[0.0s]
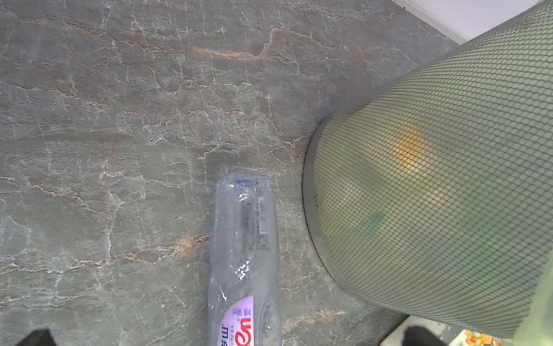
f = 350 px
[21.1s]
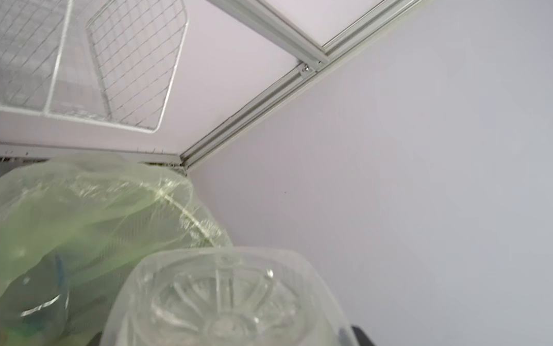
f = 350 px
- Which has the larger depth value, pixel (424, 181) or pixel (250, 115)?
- Pixel (250, 115).
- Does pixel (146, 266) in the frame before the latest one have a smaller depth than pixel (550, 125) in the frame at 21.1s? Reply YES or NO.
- YES.
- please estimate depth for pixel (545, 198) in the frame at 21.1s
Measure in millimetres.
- ~588 millimetres.
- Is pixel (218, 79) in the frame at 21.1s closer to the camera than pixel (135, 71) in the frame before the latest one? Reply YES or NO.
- NO.
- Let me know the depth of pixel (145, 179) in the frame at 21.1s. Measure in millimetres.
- ~291 millimetres.
